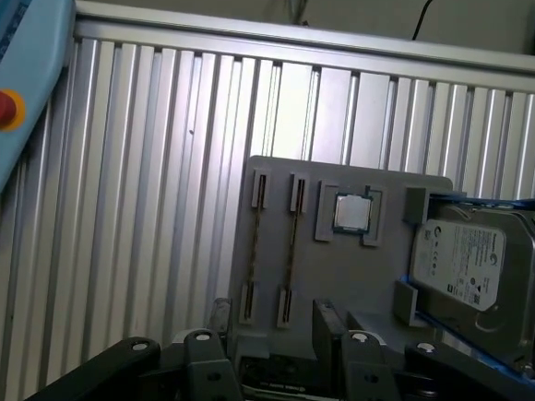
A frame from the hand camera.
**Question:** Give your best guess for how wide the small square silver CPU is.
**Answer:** 3.4 cm

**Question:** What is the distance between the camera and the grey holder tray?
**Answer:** 35.9 cm

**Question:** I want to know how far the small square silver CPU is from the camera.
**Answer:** 34.6 cm

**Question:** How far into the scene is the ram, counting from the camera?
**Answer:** 35.7 cm

